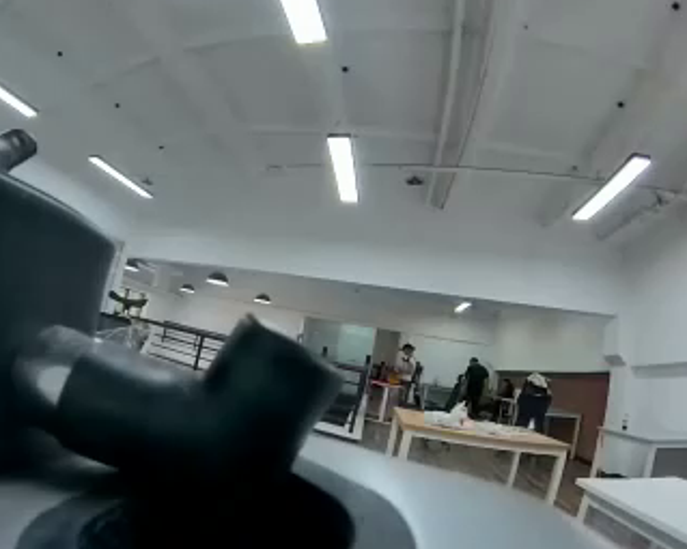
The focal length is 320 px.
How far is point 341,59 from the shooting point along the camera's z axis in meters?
2.844

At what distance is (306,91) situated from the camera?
3321mm

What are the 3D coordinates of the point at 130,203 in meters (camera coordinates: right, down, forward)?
(-4.053, -1.440, 5.285)

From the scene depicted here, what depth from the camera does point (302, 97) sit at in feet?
11.220

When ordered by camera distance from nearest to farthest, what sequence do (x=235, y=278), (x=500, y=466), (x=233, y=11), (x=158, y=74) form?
(x=233, y=11)
(x=158, y=74)
(x=500, y=466)
(x=235, y=278)

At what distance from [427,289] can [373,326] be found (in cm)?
201.1

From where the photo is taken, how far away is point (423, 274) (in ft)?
15.706

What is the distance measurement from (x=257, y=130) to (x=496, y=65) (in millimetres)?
2876

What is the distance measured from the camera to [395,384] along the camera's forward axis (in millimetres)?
6226

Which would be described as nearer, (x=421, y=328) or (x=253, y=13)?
(x=253, y=13)

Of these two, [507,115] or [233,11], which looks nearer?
[233,11]

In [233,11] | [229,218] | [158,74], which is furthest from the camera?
[229,218]

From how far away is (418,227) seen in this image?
16.303 feet

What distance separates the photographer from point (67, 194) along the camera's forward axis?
3.853 meters

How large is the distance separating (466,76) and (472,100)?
25.3 centimetres

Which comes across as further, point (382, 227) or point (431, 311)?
point (431, 311)

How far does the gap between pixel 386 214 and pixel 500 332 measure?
3755 mm

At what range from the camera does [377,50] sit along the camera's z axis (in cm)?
270.4

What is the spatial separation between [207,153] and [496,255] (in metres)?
4.512

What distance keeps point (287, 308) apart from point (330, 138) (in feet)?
13.940

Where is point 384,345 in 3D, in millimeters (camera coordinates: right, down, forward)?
(827, 1378, 6581)

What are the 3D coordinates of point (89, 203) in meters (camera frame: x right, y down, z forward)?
(-4.277, -1.283, 4.346)

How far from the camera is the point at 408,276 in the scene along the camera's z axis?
4.801 metres
